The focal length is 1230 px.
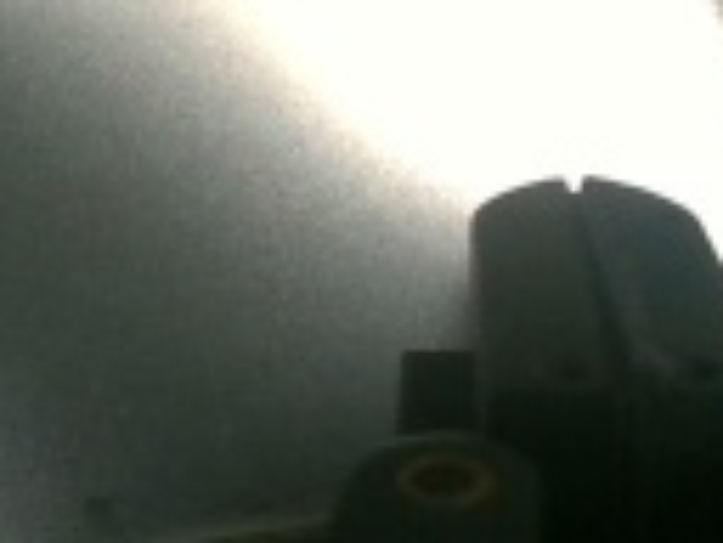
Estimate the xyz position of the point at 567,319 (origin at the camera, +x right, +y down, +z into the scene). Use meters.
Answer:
(0.014, 0.003, 0.082)

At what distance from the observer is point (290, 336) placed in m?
0.120

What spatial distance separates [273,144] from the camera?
4.82 inches

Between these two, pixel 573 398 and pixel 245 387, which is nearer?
pixel 573 398

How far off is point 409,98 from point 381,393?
0.029 metres

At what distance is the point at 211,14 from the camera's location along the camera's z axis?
125 mm

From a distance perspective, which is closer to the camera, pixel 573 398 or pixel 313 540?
pixel 573 398

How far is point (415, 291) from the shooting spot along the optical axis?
11.9 cm

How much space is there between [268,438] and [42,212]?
0.105 ft

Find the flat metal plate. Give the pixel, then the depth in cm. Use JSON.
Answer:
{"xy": [115, 144], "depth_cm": 12.5}

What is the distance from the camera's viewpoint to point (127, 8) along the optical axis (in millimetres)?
126

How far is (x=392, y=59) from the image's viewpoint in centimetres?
12.2

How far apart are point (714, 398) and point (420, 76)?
0.183 feet

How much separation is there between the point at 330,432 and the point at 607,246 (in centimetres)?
3.9

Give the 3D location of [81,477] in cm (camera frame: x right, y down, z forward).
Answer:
(-2.7, 2.0, 12.2)

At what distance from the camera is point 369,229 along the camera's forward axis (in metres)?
0.120

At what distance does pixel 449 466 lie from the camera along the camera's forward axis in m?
0.072
